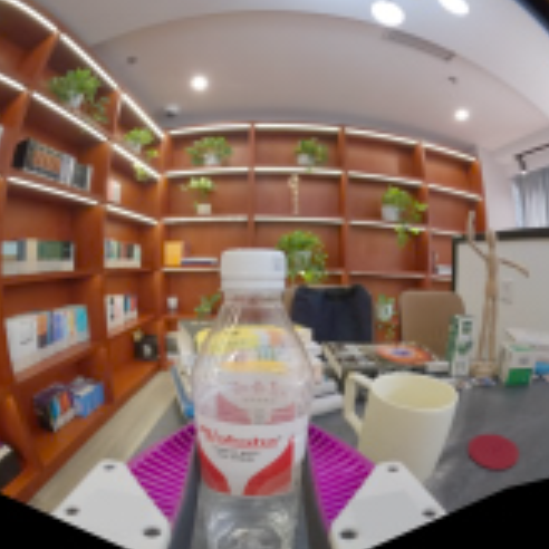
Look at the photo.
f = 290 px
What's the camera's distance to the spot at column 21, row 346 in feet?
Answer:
about 3.1 ft
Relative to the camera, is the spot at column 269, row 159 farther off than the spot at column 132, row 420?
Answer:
yes
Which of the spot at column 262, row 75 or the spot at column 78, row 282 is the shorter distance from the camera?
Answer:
the spot at column 78, row 282
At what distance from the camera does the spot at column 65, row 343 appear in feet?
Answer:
about 4.3 ft
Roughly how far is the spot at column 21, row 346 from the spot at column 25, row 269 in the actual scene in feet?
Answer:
about 1.3 ft
